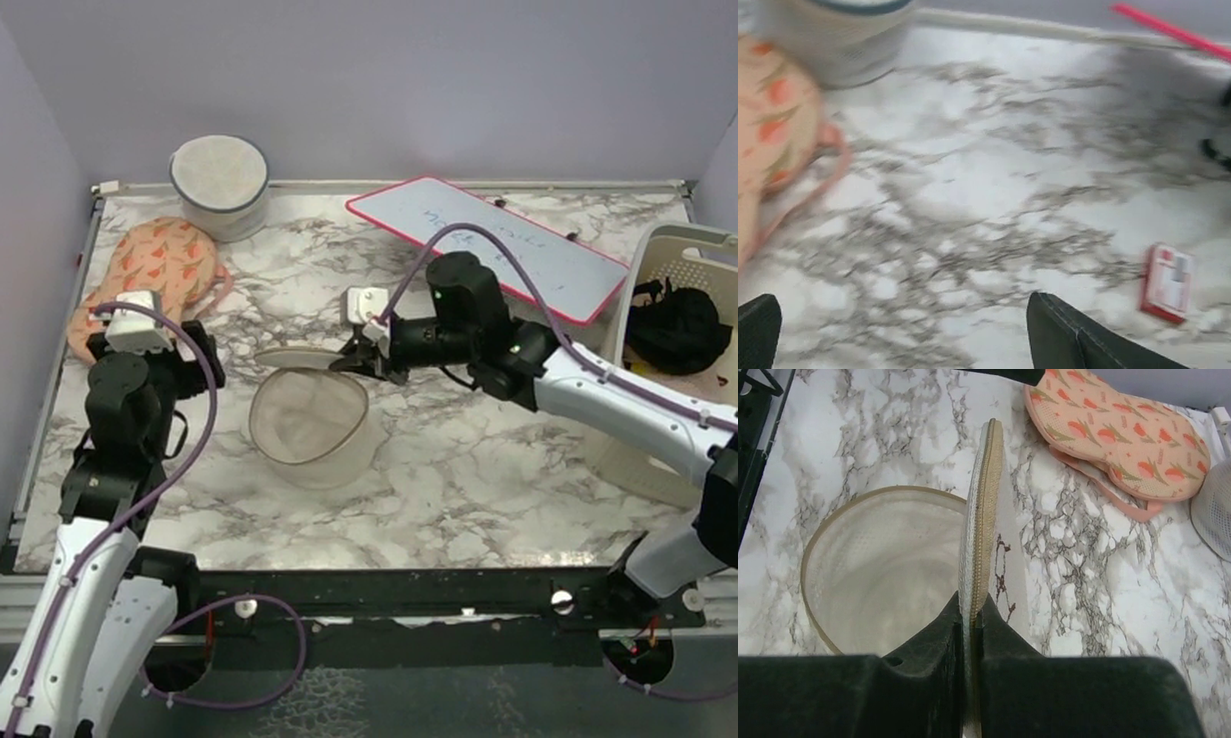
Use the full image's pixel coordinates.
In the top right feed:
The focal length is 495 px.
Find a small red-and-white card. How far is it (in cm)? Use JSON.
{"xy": [1169, 283], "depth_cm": 42.9}
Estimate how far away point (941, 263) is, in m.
0.423
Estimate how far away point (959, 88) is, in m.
0.540
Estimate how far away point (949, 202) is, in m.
0.458
